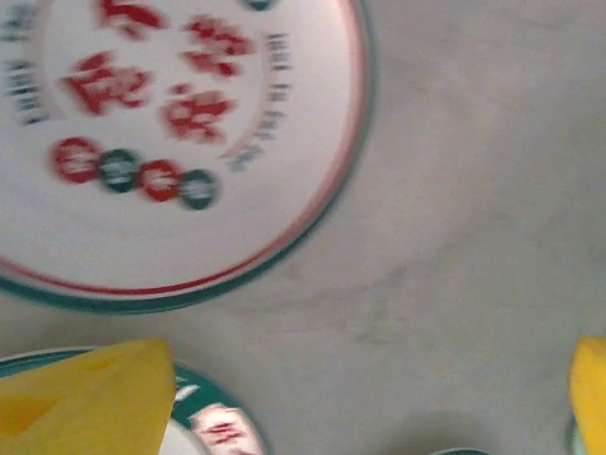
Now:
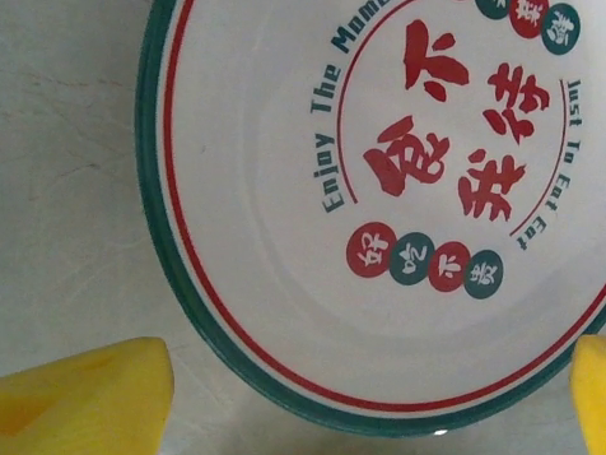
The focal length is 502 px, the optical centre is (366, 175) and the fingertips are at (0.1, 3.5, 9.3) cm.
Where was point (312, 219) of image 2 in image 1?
[12, 131]
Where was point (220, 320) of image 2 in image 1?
out of view
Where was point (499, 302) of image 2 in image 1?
[215, 213]
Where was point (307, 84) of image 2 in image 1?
out of view
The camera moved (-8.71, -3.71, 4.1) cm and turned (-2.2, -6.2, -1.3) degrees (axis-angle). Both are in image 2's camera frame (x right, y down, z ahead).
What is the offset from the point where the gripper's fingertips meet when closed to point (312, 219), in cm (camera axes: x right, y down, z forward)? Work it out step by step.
In image 1: (12, 131)
Lens distortion: small
Without the rotation = (12, 131) rotated by (2.2, 6.2, 1.3) degrees = (88, 108)
Parallax in x = 88 - 312 = -224 px
Pixels from centre = 88 - 366 = -278 px
Depth = (focal length * move right - pixels from centre * move ahead) / parallax = (502 * (-8.71) - (-278) * 4.1) / (-224) = (-4372.42 - (-1139.8)) / (-224) = -3232.62 / (-224) = 14.4 cm
Right of the camera = (x - centre x) * depth / focal length = (312 - 366) * 14.4 / 502 = -1.5 cm
Down from the camera = (y - centre y) * depth / focal length = (219 - 175) * 14.4 / 502 = 1.3 cm
Offset = (right, down, depth) - fingertips = (-1.5, 1.3, 14.4) - (0.1, 3.5, 9.3) = (-1.6, -2.2, 5.1) cm
Between the fingers? no
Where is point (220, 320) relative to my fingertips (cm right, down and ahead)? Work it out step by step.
In image 1: out of view, so can't triangulate
Estimated depth ≈ 12.0 cm
Right of the camera = (x - centre x) * depth / focal length = (220 - 366) * 12.0 / 502 = -3.5 cm
Down from the camera = (y - centre y) * depth / focal length = (320 - 175) * 12.0 / 502 = 3.5 cm
Offset = (right, down, depth) - fingertips = (-3.5, 3.5, 12.0) - (0.1, 3.5, 9.3) = (-3.6, 0.0, 2.7) cm
Between the fingers? no
